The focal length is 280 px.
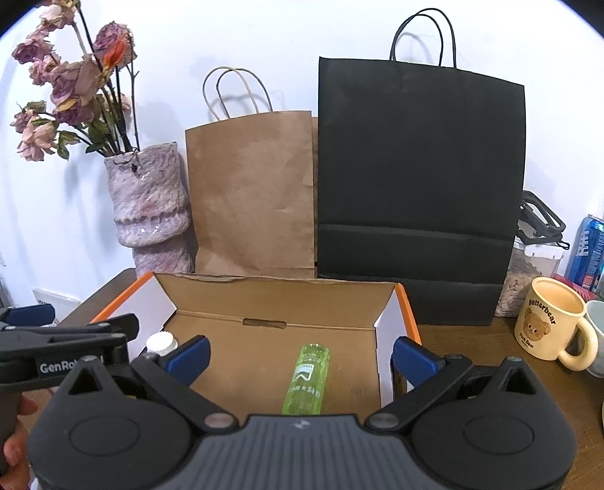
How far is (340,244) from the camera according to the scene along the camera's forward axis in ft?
1.074

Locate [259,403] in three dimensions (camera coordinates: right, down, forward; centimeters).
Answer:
(-4.2, 12.7, 24.8)

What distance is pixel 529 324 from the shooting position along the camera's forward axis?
26.6 centimetres

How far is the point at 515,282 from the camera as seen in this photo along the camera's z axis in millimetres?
311

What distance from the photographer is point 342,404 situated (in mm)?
244

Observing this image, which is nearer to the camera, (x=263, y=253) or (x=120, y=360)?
(x=120, y=360)

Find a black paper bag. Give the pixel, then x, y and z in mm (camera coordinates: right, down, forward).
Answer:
(418, 189), at (128, -93, 283)

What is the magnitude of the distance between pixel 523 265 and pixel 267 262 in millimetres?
361

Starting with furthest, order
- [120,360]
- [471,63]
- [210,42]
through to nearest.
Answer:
[210,42] > [471,63] > [120,360]

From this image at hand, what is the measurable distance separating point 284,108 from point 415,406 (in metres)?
0.415

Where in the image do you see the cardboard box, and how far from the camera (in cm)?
(275, 298), 34.0 cm

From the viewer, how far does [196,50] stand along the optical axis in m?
0.330

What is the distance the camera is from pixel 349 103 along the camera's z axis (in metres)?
0.260

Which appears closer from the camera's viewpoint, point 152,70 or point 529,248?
point 529,248

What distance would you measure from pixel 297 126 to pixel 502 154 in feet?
0.840

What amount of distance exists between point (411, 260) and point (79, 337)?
1.069 feet

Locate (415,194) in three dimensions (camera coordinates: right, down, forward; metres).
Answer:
(0.125, -0.087, 0.286)

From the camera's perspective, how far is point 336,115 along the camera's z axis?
0.268 m

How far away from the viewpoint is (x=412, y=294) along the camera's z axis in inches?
13.17

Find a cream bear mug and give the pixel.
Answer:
(547, 320)
